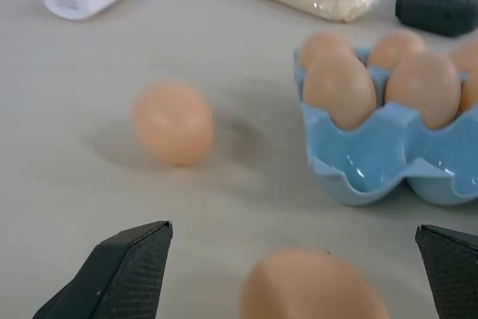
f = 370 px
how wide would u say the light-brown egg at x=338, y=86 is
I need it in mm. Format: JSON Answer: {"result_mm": 41}
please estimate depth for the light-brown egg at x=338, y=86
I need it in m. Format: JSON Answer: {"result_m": 0.188}
